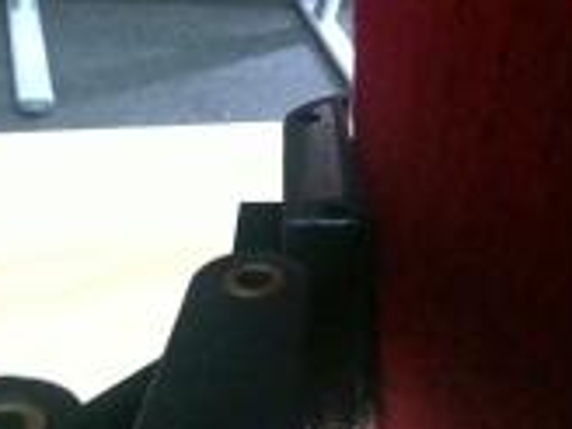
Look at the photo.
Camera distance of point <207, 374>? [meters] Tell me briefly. The camera sees point <207, 374> at a depth of 0.06 meters.
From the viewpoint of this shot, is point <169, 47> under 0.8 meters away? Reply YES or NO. NO
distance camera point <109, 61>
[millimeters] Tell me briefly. The distance from the camera to point <109, 61> is 1561 millimeters.
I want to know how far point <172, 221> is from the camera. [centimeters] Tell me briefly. In this image, the depth of point <172, 221> is roughly 44 centimeters.
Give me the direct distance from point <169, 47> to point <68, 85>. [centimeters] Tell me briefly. The Euclidean distance from point <169, 47> to point <68, 85> measures 28 centimeters.
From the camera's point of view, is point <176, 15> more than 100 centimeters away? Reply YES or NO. YES
